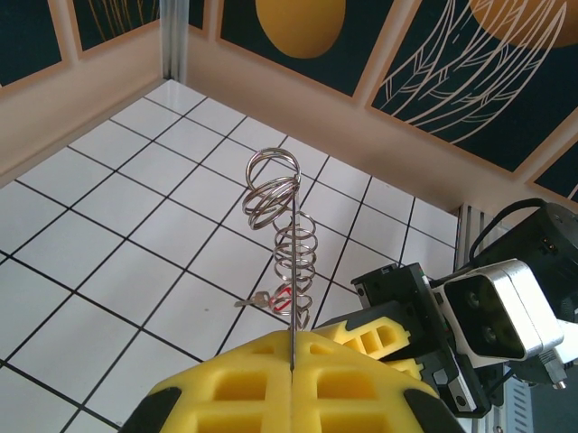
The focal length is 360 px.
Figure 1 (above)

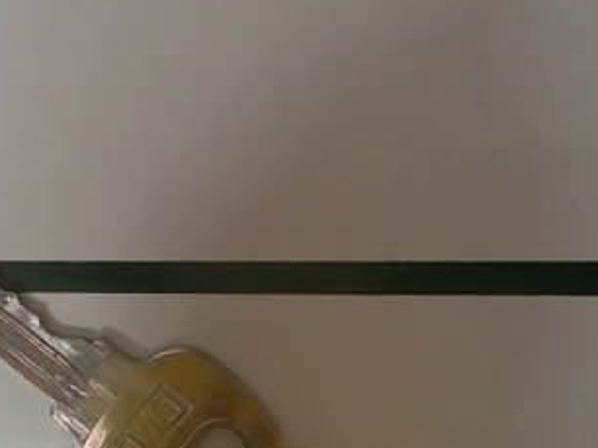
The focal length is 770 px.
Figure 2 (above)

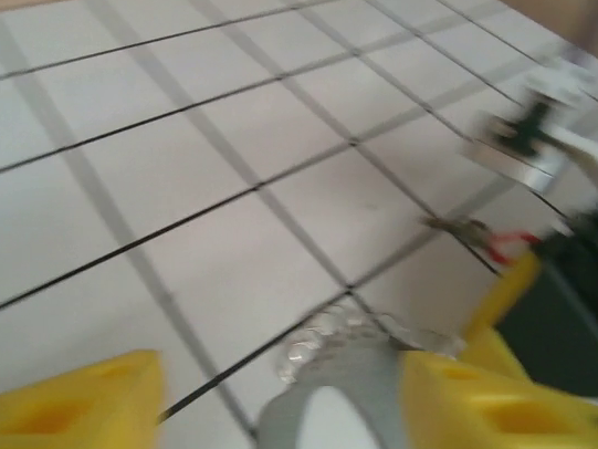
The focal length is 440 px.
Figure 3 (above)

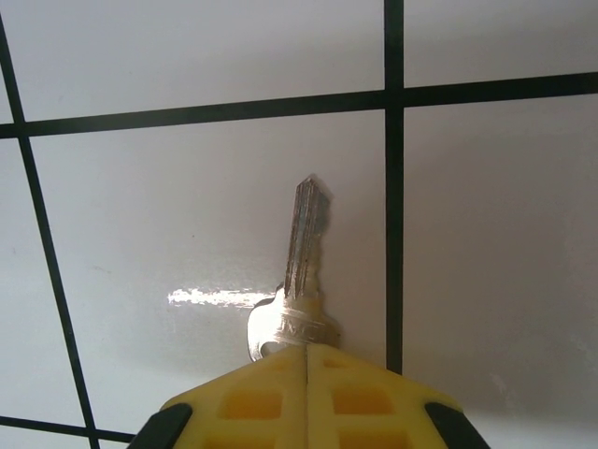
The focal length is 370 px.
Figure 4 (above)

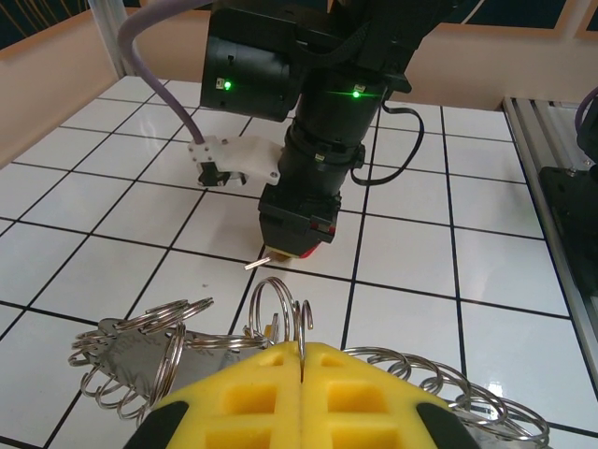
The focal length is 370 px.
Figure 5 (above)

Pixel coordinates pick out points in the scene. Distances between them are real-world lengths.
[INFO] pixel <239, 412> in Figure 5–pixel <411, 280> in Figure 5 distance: 31.9cm
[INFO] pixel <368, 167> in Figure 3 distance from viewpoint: 35.5cm
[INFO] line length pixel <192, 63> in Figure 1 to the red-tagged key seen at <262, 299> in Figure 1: 59.7cm
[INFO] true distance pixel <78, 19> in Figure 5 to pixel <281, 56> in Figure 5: 61.5cm
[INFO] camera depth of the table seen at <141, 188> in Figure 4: 9.8cm
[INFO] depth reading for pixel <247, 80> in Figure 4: 8.5cm
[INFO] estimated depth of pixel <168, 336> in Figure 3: 24.2cm
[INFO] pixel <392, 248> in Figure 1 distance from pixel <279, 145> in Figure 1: 30.9cm
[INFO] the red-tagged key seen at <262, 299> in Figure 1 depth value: 51.1cm
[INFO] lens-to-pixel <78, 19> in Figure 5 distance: 64.5cm
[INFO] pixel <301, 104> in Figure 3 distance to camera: 38.8cm
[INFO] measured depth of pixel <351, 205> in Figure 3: 32.7cm
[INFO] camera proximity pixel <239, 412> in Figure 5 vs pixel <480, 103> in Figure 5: pixel <239, 412> in Figure 5
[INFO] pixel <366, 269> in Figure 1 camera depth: 59.9cm
